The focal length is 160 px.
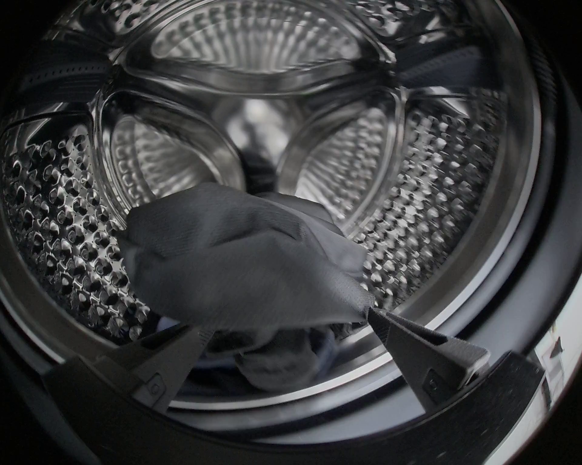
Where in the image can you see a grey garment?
[242, 260]

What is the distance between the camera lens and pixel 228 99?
0.141 metres

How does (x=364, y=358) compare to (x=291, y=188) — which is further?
(x=291, y=188)

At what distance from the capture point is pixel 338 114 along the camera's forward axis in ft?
0.588

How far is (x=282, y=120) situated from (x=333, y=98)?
0.077m

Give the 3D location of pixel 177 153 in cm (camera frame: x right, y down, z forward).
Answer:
(-14.9, -10.5, 16.6)

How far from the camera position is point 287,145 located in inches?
7.02

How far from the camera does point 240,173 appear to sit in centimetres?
18.9

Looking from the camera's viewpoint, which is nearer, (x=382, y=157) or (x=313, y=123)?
(x=313, y=123)

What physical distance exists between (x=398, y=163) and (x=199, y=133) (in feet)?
1.057

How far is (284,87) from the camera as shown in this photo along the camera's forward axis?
144 mm

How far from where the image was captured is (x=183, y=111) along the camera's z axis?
0.135 metres

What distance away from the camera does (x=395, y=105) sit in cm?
19.2

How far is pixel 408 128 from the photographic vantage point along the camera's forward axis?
205mm

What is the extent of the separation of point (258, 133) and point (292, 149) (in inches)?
1.79

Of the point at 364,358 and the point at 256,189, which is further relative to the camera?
the point at 256,189

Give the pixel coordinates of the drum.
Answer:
(424, 182)

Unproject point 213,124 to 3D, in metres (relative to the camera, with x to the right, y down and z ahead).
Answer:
(-0.091, -0.128, 0.152)

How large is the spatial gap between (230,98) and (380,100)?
232 millimetres
